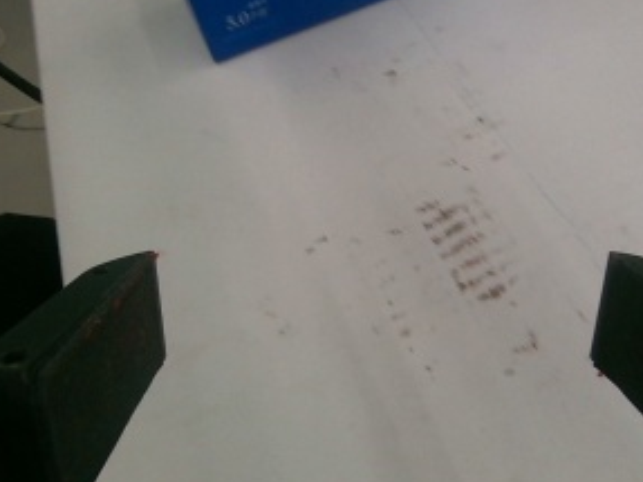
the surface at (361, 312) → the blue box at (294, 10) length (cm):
24.1
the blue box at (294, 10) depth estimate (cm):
37.3
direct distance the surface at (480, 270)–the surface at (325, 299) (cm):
9.1
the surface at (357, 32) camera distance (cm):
38.5
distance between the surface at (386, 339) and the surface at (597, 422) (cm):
11.1
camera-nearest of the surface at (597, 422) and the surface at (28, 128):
surface at (597, 422)
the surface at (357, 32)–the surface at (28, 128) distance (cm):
125.4
